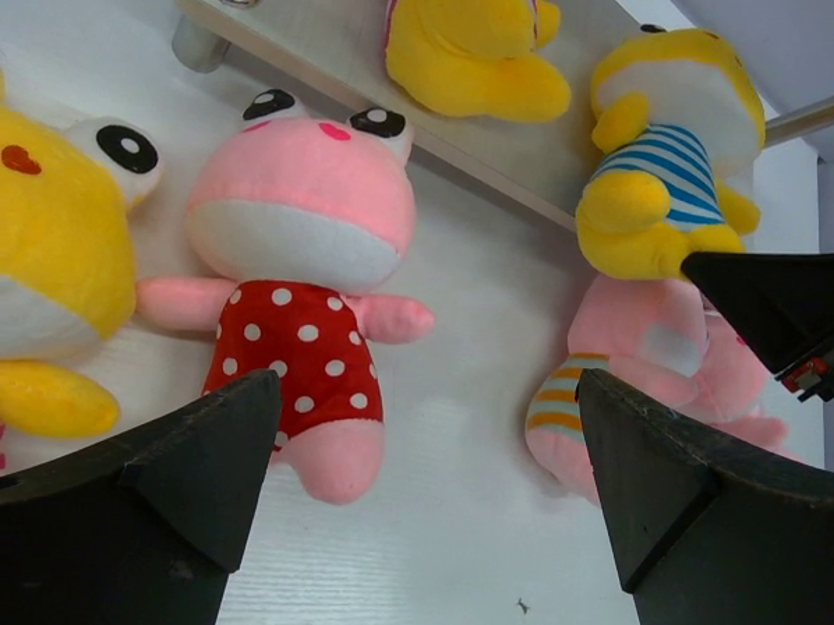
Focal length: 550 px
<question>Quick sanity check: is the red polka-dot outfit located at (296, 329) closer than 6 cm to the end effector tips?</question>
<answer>no</answer>
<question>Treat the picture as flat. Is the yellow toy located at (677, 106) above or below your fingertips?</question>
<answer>above</answer>
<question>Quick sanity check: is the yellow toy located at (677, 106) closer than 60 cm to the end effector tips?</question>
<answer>yes</answer>
